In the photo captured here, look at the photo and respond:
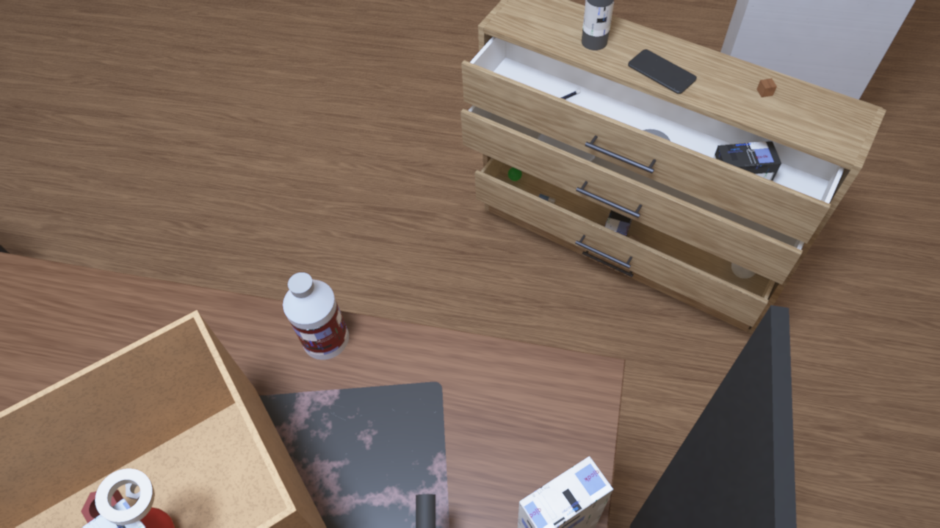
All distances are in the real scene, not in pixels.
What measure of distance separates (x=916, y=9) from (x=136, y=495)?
3.064 meters

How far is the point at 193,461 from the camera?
2.999 feet

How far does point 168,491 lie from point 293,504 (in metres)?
0.321

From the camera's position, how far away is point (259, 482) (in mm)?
896

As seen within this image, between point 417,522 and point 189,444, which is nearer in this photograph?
point 417,522

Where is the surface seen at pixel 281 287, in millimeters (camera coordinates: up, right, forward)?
(-72, -566, 2120)

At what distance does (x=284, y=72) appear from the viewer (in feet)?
8.663

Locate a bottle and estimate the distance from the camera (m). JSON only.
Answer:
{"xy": [315, 317], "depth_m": 0.900}

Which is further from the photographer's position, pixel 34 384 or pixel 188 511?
pixel 34 384

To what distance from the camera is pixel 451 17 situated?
9.102 feet

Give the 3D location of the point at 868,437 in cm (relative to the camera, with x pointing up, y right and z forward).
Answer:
(-44.4, 101.8, 180.3)

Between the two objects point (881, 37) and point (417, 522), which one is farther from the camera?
point (881, 37)

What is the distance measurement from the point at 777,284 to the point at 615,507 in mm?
704

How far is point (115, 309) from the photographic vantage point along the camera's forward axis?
1048mm

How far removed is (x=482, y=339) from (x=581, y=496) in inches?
12.90

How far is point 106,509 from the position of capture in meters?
0.718

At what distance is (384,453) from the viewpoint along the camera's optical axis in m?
0.913

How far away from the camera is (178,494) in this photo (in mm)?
891
